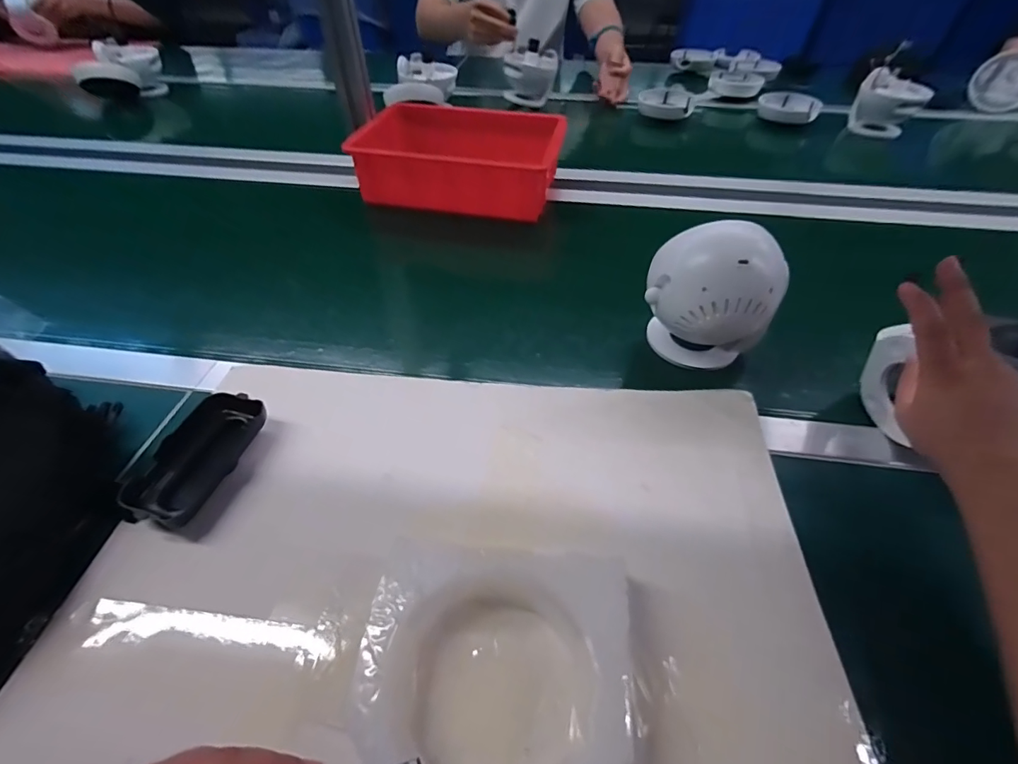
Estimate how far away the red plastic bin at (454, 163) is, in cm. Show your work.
Endpoints: (343, 151), (557, 168)
Real span ~ 33.3 cm
Span in pixels = sqrt((557 - 343)**2 + (168 - 151)**2) = 215 px
Focal length ~ 450 px
Distance = focal length * real span / span in pixels = 450 * 33.3 / 215 = 69.7 cm
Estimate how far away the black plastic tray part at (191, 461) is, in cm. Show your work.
Endpoints: (245, 394), (133, 521)
Real span ~ 13.4 cm
Span in pixels = sqrt((245 - 133)**2 + (521 - 394)**2) = 169 px
Distance = focal length * real span / span in pixels = 450 * 13.4 / 169 = 35.7 cm
